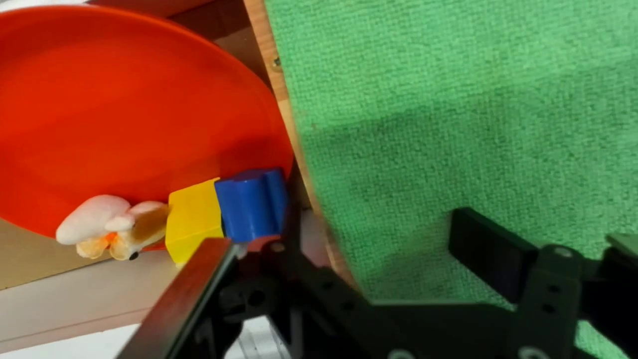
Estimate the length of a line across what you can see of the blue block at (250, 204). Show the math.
True size ≈ 4.4 cm
Endpoints: (221, 211), (288, 197)
Size in the image = √((288 - 221)² + (211 - 197)²) = 68 px
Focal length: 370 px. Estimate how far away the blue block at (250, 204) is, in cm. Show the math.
Distance from the camera = focal length · true size / size in the image = 370 · 4.4 / 68 = 23.9 cm
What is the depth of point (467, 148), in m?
0.15
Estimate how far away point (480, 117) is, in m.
0.15
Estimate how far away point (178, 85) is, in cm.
20.5
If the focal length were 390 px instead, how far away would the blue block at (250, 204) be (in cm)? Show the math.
Distance from the camera = focal length · true size / size in the image = 390 · 4.4 / 68 = 25.2 cm
